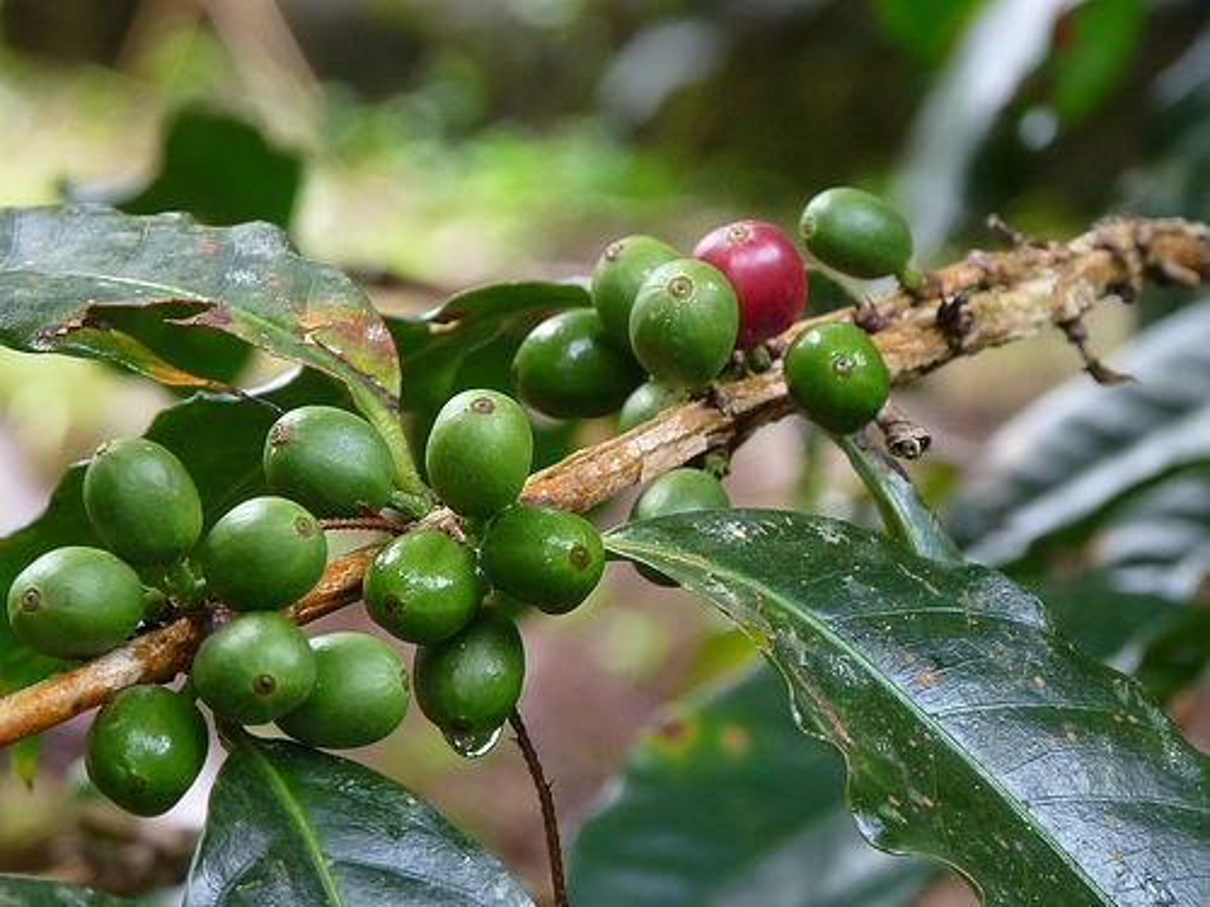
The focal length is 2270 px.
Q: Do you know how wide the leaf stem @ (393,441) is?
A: About 2 millimeters.
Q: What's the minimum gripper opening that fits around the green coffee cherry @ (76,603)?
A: About 13 millimeters.
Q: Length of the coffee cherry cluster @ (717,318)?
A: About 46 millimeters.
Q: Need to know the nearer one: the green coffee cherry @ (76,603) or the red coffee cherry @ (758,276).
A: The green coffee cherry.
